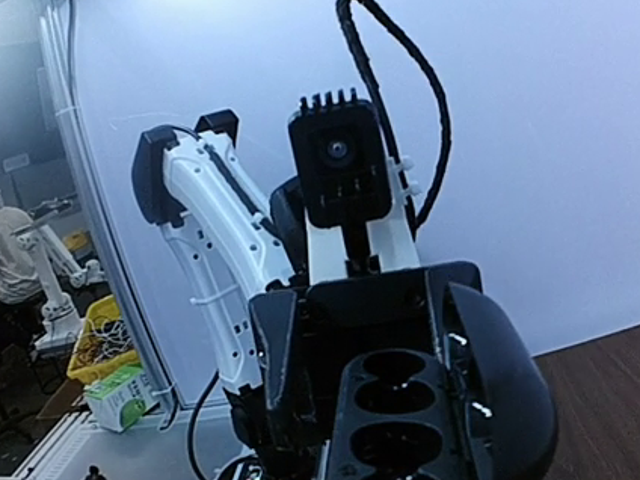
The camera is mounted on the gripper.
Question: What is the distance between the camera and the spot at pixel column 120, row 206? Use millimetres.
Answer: Depth: 757 mm.

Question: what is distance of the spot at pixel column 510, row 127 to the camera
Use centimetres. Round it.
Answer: Its depth is about 67 cm.

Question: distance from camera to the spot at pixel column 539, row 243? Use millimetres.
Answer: It's about 707 mm away.

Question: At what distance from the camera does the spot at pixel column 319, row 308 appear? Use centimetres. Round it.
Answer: It's about 21 cm away.

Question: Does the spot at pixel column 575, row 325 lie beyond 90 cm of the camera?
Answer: Nope

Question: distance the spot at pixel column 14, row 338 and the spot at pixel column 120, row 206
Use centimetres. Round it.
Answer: Looks like 297 cm.

